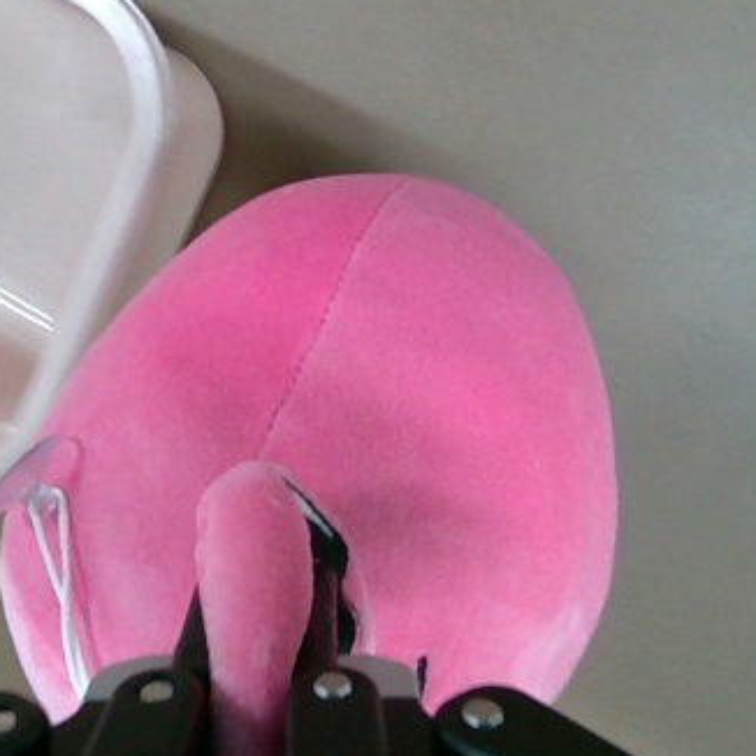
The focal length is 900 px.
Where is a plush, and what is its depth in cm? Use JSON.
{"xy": [369, 344], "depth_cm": 19.5}
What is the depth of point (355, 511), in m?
0.173
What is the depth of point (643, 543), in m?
0.458
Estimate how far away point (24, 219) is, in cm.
52.0
